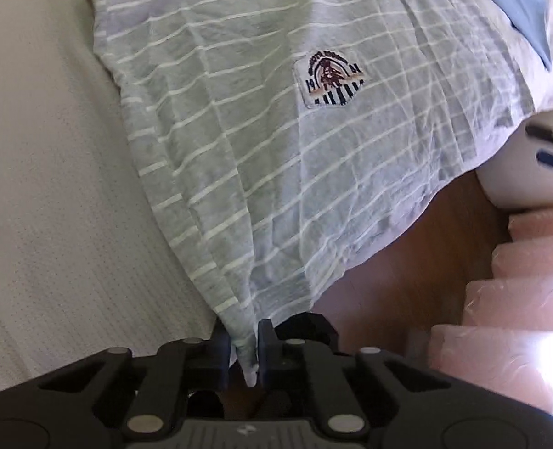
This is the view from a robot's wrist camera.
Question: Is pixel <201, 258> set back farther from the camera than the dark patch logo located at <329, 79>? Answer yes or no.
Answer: no

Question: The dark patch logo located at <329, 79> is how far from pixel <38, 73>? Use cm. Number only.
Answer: 17.6

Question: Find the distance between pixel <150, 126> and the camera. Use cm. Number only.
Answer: 15.5

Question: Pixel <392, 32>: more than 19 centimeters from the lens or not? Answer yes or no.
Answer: yes

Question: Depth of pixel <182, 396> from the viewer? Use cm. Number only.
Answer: 7.1

